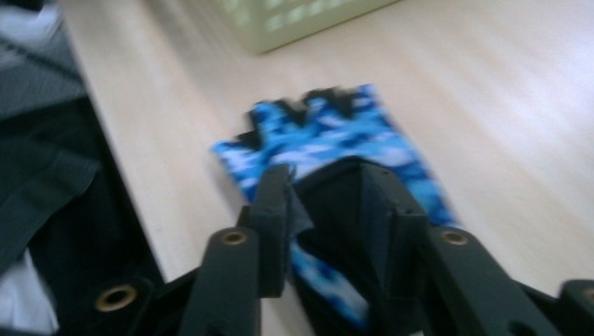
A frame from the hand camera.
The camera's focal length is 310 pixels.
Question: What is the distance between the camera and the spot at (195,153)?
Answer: approximately 164mm

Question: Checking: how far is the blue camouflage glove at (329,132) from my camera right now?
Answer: approximately 145mm

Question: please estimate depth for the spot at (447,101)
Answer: approximately 190mm

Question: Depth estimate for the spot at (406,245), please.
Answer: approximately 73mm

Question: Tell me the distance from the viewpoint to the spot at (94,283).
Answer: approximately 227mm

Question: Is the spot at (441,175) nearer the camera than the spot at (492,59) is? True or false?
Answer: true

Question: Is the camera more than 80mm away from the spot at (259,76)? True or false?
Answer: true

